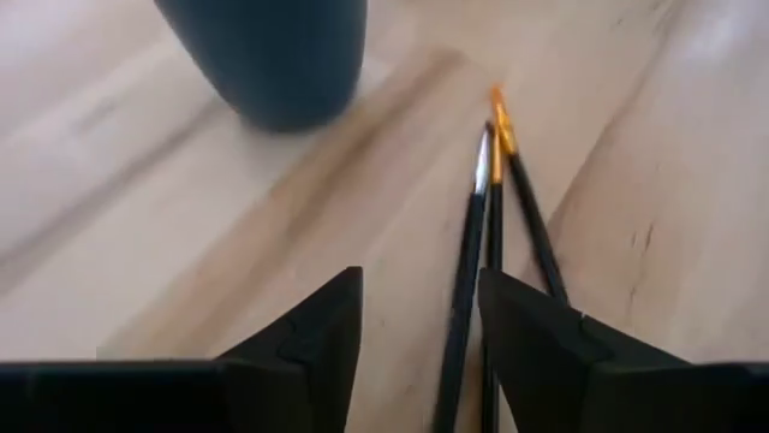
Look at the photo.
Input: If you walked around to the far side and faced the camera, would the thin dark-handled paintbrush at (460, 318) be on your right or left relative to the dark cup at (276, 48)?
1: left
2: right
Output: 1: left
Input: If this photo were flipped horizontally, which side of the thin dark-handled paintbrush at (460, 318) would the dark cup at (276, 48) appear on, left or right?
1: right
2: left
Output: 1: right
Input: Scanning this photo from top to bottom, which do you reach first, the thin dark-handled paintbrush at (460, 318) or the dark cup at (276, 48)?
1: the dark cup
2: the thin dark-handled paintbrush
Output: 1: the dark cup
